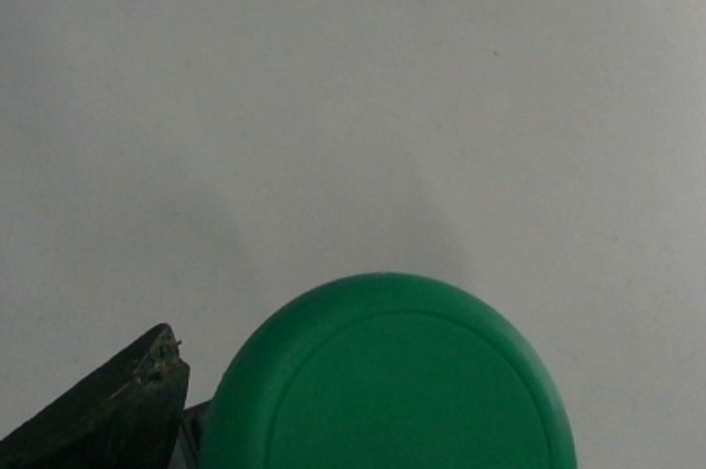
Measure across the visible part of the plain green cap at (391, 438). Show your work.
Physical size ≈ 4.3 cm
Endpoints: (203, 438), (571, 438)
Size in the image = 571 - 203 = 368 px
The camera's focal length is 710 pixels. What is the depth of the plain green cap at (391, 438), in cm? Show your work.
Distance from the camera = focal length · physical size / size in the image = 710 · 4.3 / 368 = 8.3 cm
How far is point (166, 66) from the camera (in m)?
0.166
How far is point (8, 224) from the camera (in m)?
0.139
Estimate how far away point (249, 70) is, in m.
0.174
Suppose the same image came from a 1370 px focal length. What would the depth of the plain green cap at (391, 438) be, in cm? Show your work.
Distance from the camera = focal length · physical size / size in the image = 1370 · 4.3 / 368 = 16.0 cm
